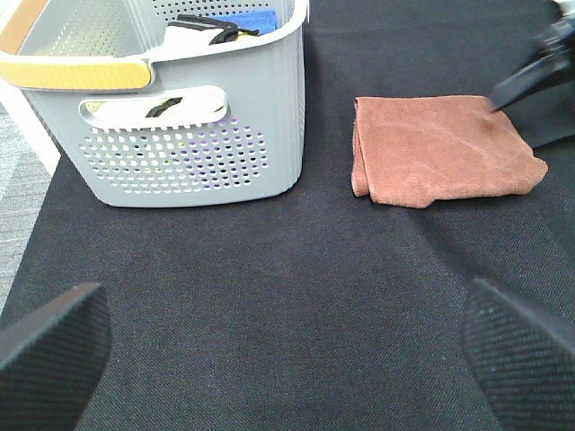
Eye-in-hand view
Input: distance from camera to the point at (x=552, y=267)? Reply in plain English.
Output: The distance between the lens and the point at (x=552, y=267) is 14.4 in.
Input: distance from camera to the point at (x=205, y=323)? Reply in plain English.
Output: The distance between the lens and the point at (x=205, y=323) is 14.1 in.
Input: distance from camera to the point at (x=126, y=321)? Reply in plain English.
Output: The distance between the lens and the point at (x=126, y=321) is 14.4 in.
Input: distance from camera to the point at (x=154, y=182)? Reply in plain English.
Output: The distance between the lens and the point at (x=154, y=182) is 15.8 in.
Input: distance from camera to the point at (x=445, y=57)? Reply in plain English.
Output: The distance between the lens and the point at (x=445, y=57) is 22.0 in.
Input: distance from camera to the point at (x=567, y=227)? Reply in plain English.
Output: The distance between the lens and the point at (x=567, y=227) is 15.3 in.
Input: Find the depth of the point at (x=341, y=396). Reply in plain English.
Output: The z-distance from the camera to the point at (x=341, y=396) is 12.4 in.
